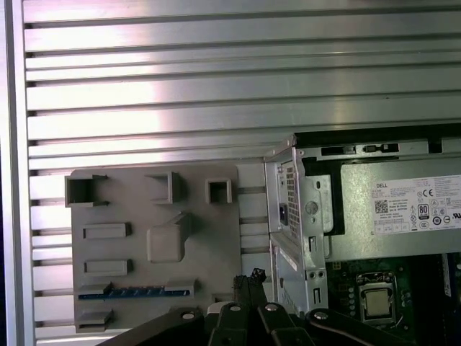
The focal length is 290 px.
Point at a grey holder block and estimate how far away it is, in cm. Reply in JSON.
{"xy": [167, 238], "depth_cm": 23.3}
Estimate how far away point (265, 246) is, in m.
0.380
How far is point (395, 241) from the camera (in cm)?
22.5
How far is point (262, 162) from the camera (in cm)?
38.3
